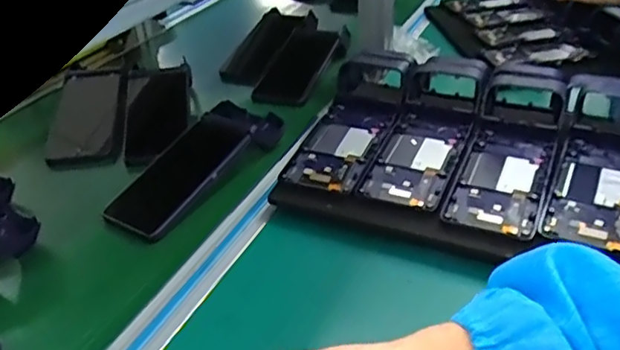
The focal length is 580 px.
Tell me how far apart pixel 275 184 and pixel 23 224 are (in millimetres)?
243

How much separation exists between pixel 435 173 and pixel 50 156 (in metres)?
0.46

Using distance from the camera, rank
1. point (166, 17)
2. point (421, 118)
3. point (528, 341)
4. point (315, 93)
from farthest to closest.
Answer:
1. point (166, 17)
2. point (315, 93)
3. point (421, 118)
4. point (528, 341)

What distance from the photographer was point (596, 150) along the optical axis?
574 mm

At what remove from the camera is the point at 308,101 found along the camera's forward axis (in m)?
0.79

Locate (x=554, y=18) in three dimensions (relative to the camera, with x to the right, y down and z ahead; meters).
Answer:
(0.401, -0.257, 0.947)

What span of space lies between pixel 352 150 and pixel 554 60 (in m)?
0.42

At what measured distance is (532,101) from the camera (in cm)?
67.4

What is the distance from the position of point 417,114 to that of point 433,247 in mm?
196

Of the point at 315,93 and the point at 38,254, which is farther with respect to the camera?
the point at 315,93

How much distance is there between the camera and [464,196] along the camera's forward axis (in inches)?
21.19

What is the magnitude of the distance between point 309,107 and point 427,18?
1.247 ft

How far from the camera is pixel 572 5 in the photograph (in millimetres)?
929

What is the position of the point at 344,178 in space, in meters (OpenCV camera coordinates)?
(0.034, 0.003, 0.574)

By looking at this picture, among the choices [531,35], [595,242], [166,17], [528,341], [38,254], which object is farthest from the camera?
[166,17]

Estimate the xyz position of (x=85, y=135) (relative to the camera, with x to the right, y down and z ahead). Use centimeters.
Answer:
(-28.5, -4.9, 73.1)

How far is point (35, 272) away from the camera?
55.8 cm

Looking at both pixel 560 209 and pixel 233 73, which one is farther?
pixel 233 73

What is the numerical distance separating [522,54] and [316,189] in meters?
0.45

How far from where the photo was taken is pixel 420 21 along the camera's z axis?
1048 mm

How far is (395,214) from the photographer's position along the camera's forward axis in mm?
530

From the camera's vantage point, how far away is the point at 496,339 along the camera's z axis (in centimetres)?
25.8

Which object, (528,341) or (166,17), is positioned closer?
(528,341)
